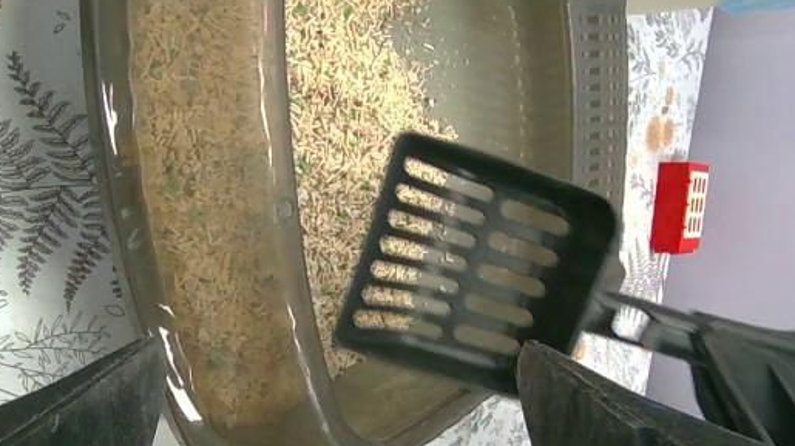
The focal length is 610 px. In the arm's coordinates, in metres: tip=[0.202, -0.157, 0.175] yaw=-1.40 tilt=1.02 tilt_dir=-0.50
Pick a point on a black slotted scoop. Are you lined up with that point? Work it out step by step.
Black slotted scoop: pixel (485, 255)
Spot straight below the gripper: (175, 311)
Gap right in the picture: about 0.125 m
Gap up in the picture: about 0.014 m
Picture right, in the arm's axes = (cos(yaw), sin(yaw)) = (cos(-1.40), sin(-1.40)) = (0.170, -0.985)
Picture up, in the arm's axes = (-sin(yaw), cos(yaw)) = (0.985, 0.170)
Move = gap right * picture right + gap up * picture up = 0.125 * (0.170, -0.985) + 0.014 * (0.985, 0.170) = (0.035, -0.121) m
Target = tip + move = (0.202, -0.157) + (0.035, -0.121) = (0.237, -0.278) m
Length of the move = sqrt(0.035^2 + (-0.121)^2) = 0.126 m
Lined up (within 0.02 m)? 0.126 >= 0.02, so no
